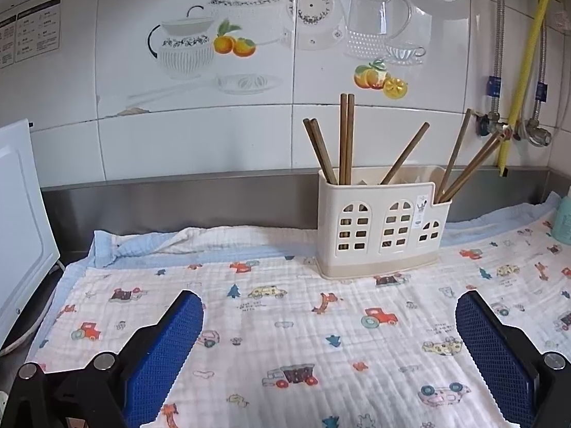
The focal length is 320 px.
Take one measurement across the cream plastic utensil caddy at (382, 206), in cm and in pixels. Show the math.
Real size ≈ 15.4 cm
Edge pixels: (381, 168), (384, 274)
Apparent size = √((384 - 381)² + (274 - 168)²) = 106 px
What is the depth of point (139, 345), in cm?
7.3
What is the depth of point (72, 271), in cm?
36.7
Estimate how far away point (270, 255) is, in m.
0.481
